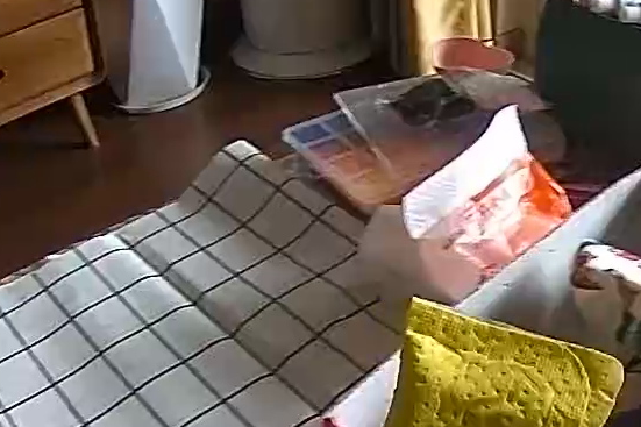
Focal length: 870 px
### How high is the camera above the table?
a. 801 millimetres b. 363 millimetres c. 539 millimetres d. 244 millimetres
b.

